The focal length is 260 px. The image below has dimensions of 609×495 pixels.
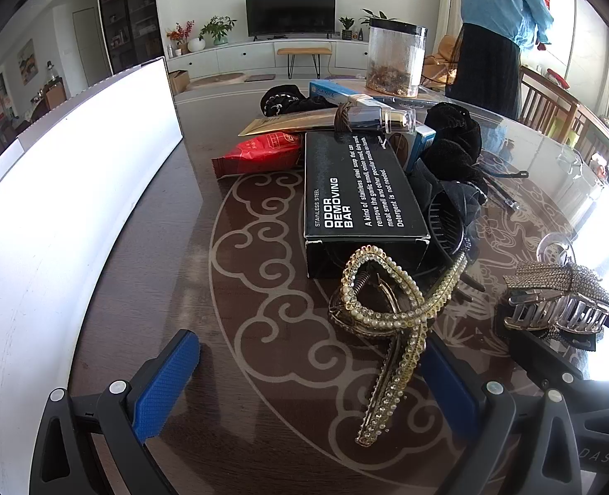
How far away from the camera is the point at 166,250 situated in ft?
0.488

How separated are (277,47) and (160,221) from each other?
2685 millimetres

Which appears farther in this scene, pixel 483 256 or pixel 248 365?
pixel 483 256

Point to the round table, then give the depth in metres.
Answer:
[145,241], 0.154 metres

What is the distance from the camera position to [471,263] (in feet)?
0.461

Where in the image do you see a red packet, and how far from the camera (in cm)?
(259, 154), 16.7 cm

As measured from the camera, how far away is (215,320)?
0.121m

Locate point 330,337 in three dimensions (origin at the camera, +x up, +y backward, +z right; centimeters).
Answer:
(-4.3, -11.5, 1.2)

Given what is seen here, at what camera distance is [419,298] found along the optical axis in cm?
9.6

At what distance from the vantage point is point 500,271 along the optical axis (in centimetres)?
13.6

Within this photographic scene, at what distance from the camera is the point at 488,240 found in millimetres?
153

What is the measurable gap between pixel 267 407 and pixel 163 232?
0.432 feet

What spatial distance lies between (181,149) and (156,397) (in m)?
0.242

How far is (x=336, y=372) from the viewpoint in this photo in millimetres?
104

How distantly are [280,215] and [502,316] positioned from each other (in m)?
0.156

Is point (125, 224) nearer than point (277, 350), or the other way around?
point (277, 350)

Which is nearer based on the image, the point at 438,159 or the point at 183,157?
the point at 438,159

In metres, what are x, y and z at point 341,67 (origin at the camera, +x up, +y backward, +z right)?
(1.837, -2.113, 0.373)

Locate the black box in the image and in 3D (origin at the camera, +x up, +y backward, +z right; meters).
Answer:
(359, 187), at (0.031, -0.128, 0.029)

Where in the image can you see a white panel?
[62, 187]

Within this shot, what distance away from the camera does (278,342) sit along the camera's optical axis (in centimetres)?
11.4
